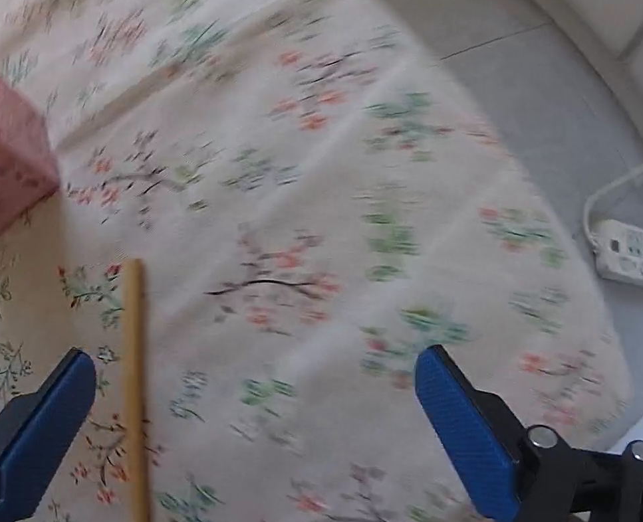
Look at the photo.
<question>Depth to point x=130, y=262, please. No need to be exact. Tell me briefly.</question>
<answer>Close to 181 millimeters.</answer>
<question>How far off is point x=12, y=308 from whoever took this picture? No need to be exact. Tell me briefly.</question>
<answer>Depth: 179 millimeters.</answer>
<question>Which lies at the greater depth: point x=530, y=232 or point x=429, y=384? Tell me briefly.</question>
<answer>My answer is point x=530, y=232.</answer>
